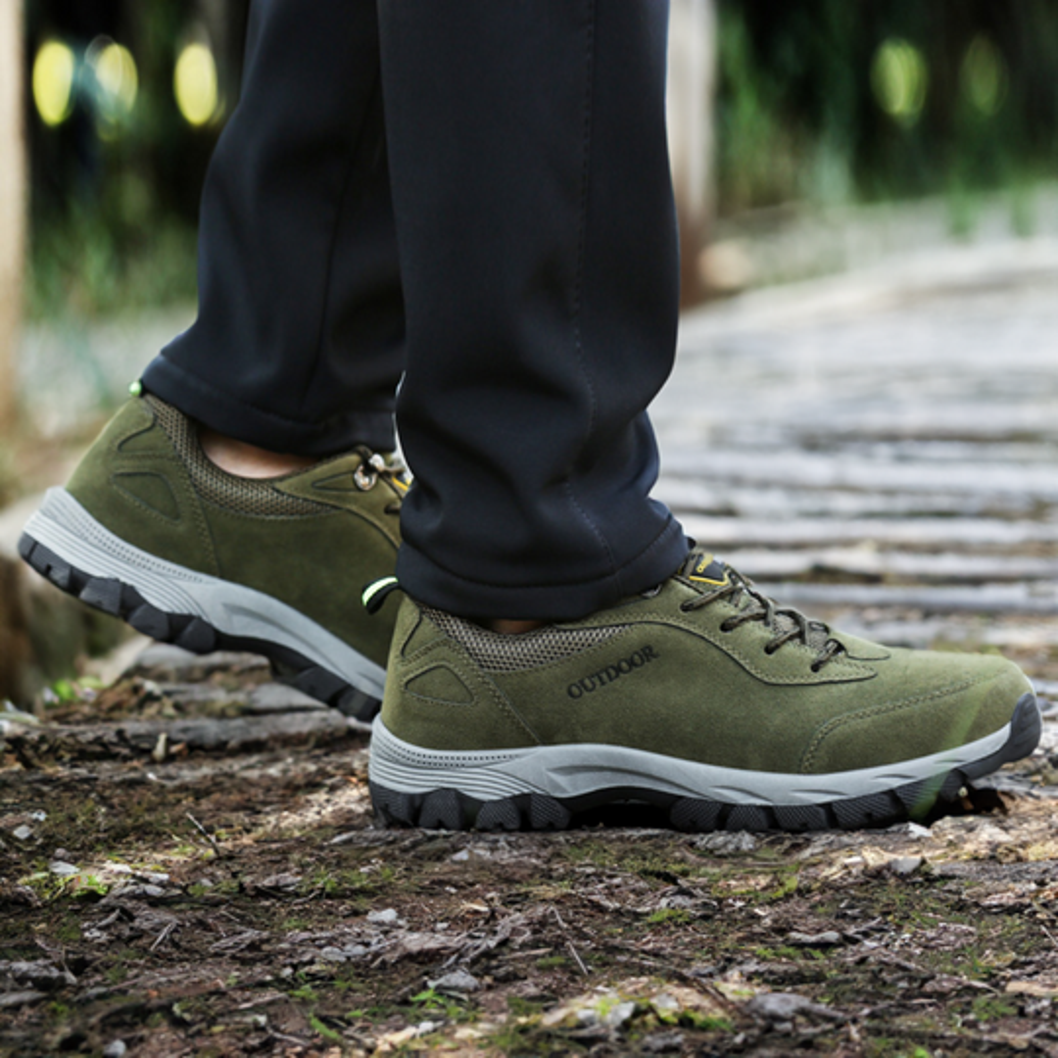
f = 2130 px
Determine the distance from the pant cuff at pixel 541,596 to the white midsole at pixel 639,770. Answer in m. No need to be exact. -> It's about 0.09 m.
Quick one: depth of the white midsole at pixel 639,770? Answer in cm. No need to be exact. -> It's 96 cm away.
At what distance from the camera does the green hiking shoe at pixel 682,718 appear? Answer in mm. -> The green hiking shoe at pixel 682,718 sits about 957 mm away.
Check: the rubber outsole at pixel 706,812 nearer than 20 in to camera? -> No
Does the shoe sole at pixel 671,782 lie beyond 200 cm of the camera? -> No
